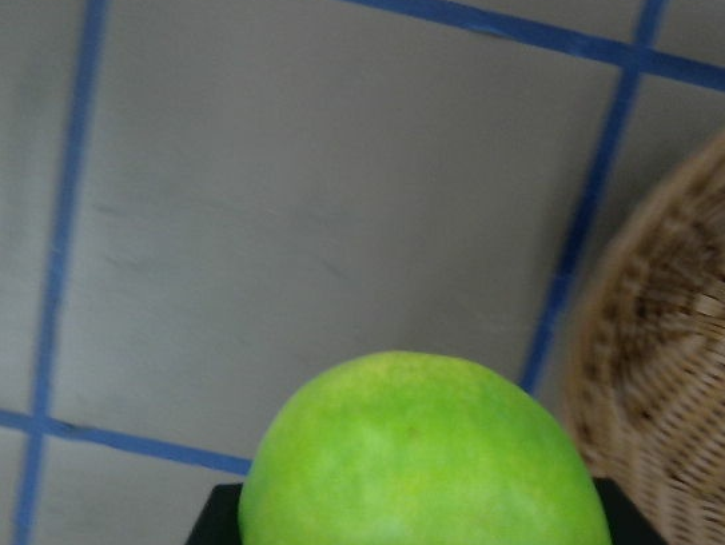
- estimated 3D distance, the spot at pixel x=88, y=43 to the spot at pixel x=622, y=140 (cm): 24.1
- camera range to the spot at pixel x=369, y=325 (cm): 30.1
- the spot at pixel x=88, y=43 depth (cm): 27.3
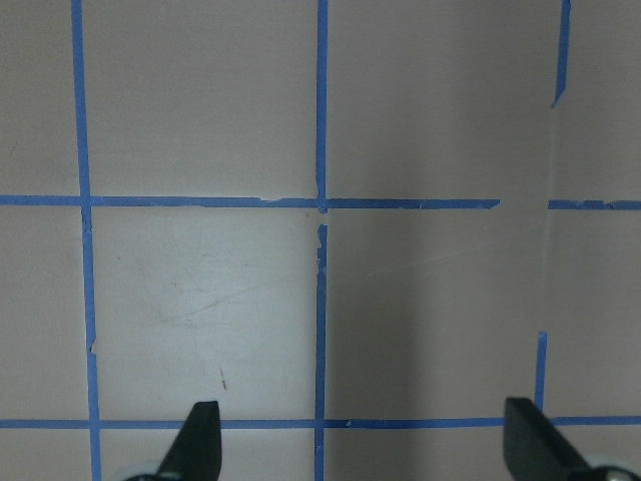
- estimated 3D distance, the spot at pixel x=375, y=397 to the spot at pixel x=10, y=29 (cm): 51.9
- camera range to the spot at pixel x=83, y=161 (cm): 46.2
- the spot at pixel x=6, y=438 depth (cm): 49.2
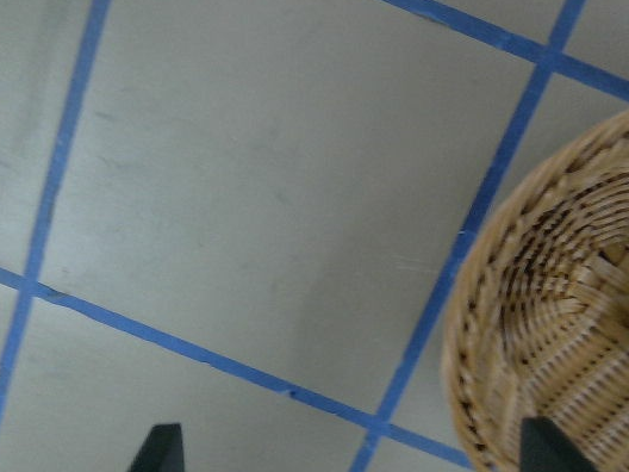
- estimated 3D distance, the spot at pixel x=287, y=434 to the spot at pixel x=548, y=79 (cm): 26.0
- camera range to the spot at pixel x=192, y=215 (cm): 32.6
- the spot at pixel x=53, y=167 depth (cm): 32.5
